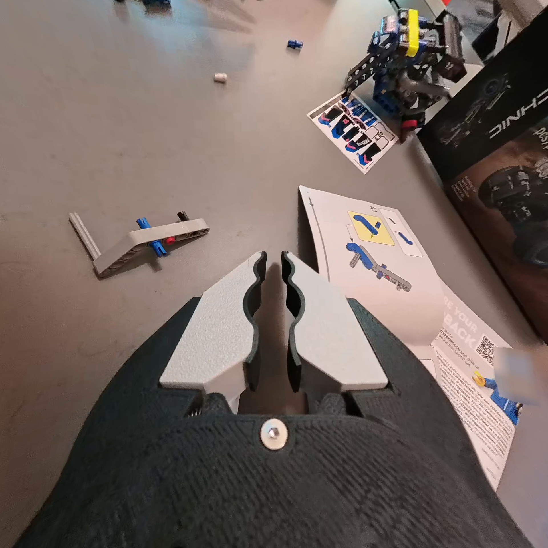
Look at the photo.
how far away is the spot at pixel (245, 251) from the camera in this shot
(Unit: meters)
0.156 meters
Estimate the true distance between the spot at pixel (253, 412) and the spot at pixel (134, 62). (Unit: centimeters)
25.5 centimeters
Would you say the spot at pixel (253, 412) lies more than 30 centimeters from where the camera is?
no
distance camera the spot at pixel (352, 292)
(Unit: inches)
5.7 inches
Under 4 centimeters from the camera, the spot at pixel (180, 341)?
no
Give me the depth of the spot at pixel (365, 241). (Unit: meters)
0.170 meters
